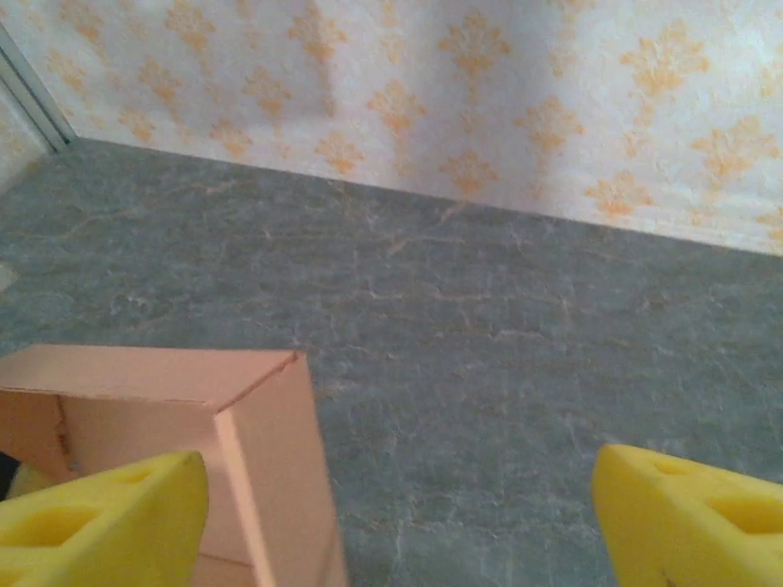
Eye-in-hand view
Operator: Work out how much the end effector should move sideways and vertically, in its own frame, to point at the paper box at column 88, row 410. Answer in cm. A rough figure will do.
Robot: 13 cm left; 6 cm down.
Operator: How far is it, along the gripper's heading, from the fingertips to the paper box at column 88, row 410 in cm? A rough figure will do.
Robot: ~9 cm.
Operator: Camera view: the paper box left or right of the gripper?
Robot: Left.
